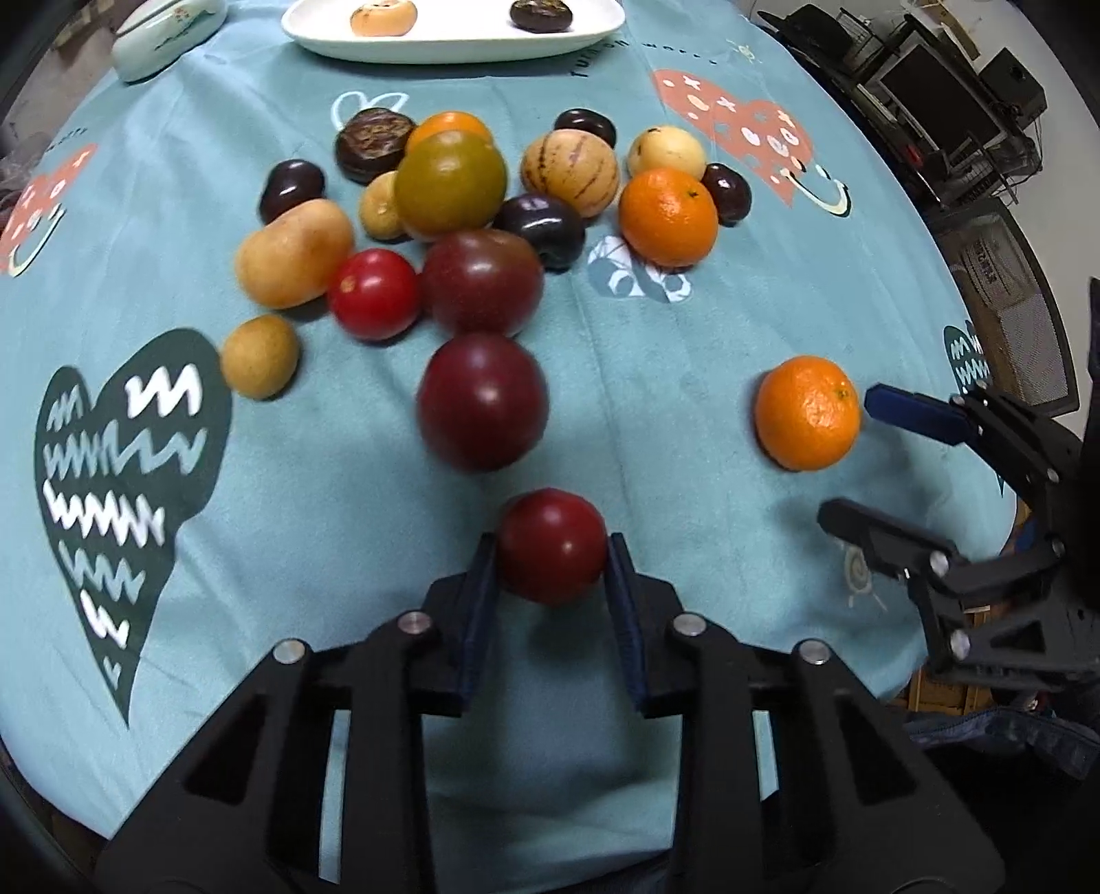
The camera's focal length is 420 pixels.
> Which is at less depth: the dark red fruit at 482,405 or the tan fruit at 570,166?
Comparing the dark red fruit at 482,405 and the tan fruit at 570,166, the smaller distance from the camera belongs to the dark red fruit.
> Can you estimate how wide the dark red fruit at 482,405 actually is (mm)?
The estimated width of the dark red fruit at 482,405 is 35 mm.
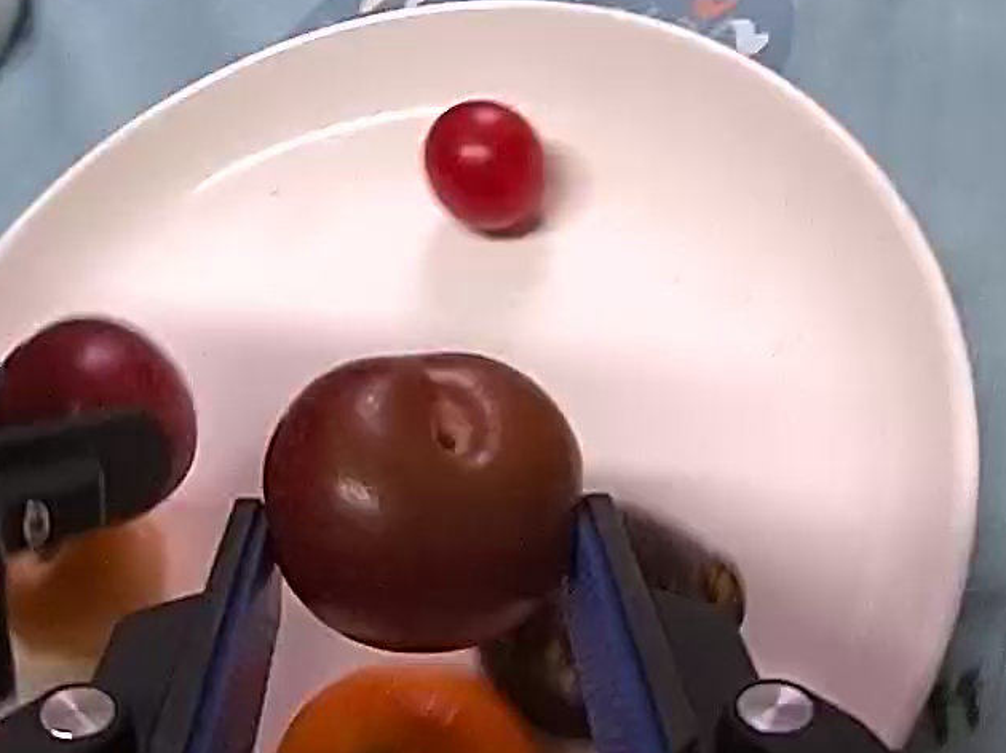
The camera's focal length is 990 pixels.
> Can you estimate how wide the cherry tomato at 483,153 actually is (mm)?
The estimated width of the cherry tomato at 483,153 is 29 mm.
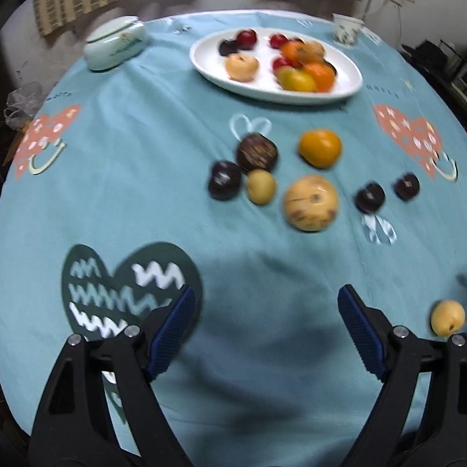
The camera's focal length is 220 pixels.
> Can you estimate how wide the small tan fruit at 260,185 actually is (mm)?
The estimated width of the small tan fruit at 260,185 is 24 mm.
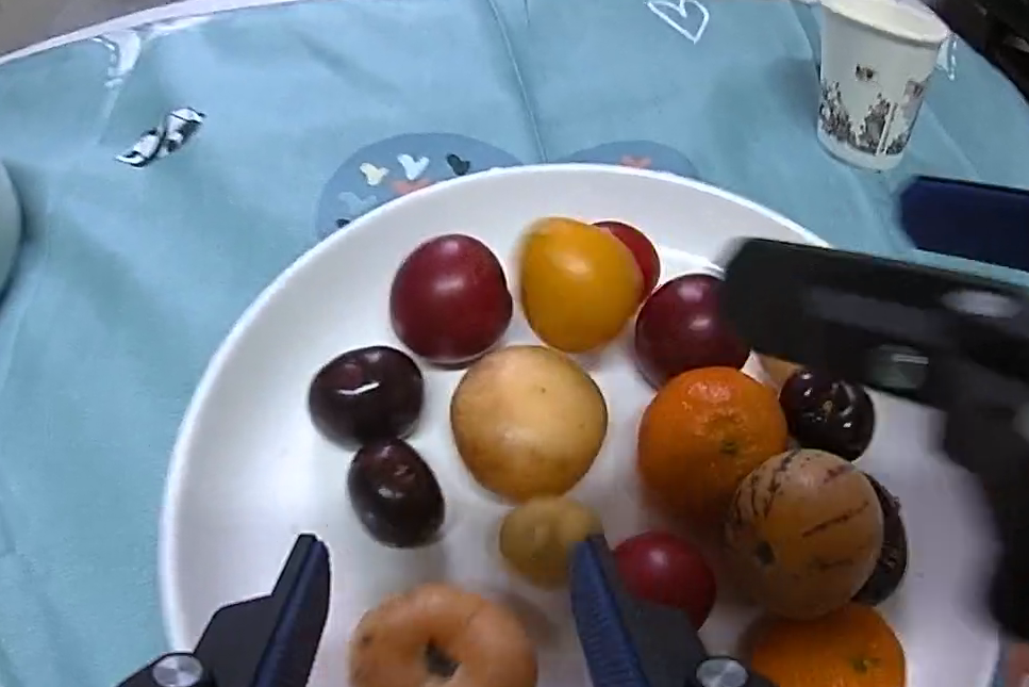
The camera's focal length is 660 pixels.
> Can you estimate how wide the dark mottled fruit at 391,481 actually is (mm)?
The estimated width of the dark mottled fruit at 391,481 is 23 mm.
